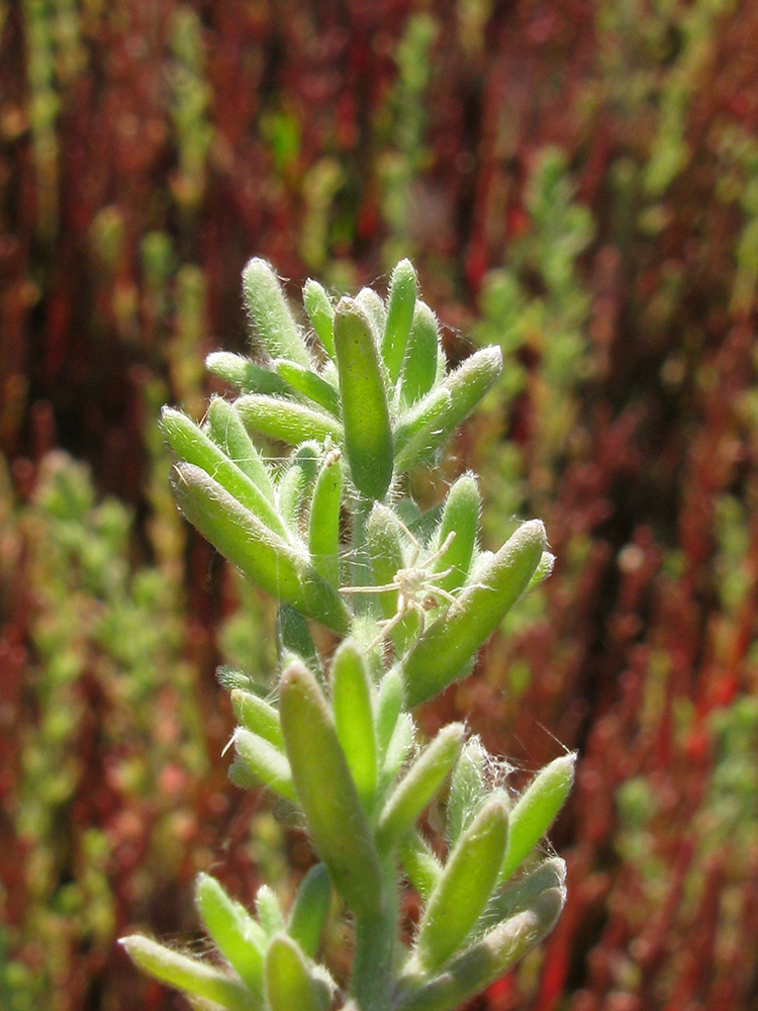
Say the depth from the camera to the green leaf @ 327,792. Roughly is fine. approx. 8 cm
